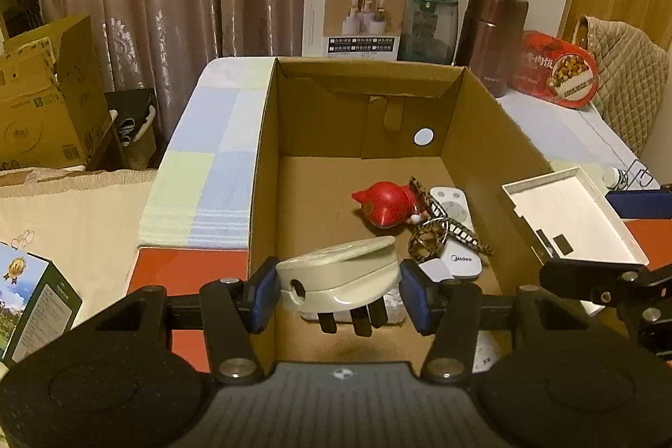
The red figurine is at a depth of 32.9 cm.
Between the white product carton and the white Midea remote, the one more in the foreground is the white Midea remote.
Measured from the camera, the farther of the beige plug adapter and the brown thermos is the brown thermos.
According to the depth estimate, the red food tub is 59.2 cm from the camera.
